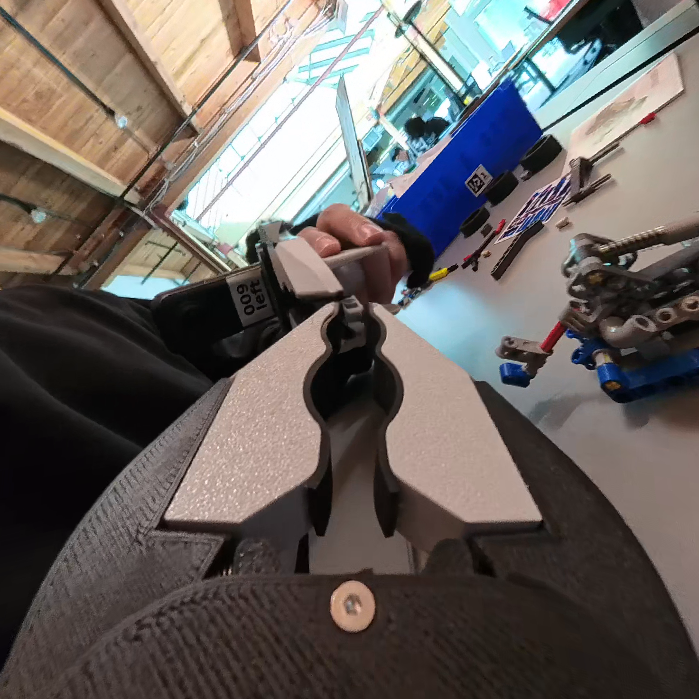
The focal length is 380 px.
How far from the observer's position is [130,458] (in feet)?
0.934

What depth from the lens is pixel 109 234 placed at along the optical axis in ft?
15.735

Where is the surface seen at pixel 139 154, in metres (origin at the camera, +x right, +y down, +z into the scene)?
(-2.473, -2.303, 4.468)

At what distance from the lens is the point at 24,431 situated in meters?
0.250

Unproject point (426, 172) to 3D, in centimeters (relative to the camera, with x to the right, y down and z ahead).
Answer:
(11.4, -26.1, 55.3)

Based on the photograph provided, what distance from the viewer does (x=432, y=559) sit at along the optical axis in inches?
2.31

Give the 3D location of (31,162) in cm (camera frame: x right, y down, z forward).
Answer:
(-284.6, -168.4, 341.1)

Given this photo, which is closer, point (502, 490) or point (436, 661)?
point (436, 661)

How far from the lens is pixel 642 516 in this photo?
118mm

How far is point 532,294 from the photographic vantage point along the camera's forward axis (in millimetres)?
268

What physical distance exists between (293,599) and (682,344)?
15.2 cm

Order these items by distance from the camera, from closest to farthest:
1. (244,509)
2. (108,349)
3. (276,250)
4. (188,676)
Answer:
(188,676) → (244,509) → (276,250) → (108,349)

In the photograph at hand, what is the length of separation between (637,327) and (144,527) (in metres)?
0.143

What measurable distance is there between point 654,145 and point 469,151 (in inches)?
12.89

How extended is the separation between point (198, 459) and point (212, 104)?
5744 millimetres

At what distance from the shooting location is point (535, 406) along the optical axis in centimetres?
18.9

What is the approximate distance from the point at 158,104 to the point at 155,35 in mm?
784

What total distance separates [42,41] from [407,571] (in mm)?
4196

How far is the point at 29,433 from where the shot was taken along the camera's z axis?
25.1 centimetres

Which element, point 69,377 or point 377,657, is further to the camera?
point 69,377

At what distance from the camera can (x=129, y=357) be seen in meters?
0.346

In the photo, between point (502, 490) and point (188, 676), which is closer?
point (188, 676)

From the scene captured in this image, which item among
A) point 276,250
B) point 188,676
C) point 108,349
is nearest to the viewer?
point 188,676
